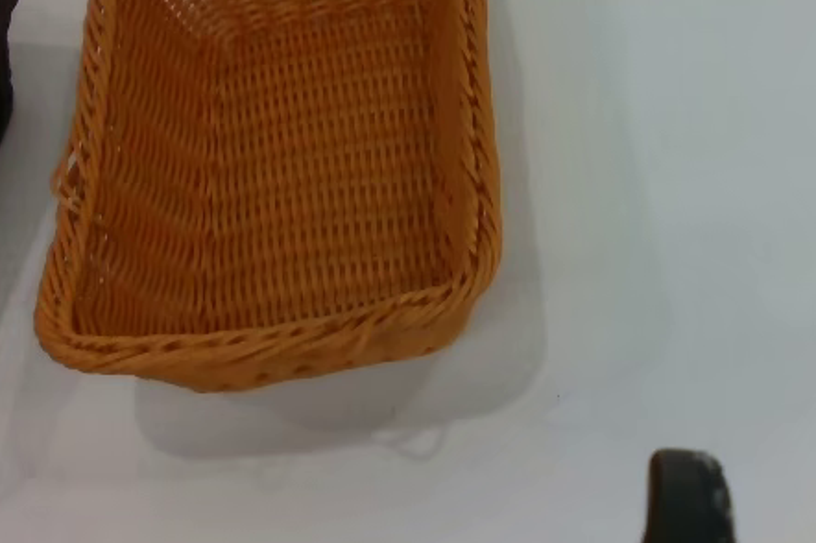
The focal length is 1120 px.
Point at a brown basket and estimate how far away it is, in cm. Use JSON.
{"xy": [276, 183], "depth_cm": 58.7}
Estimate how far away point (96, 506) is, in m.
0.51
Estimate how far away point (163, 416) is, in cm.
52.7
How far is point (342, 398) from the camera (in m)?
0.52
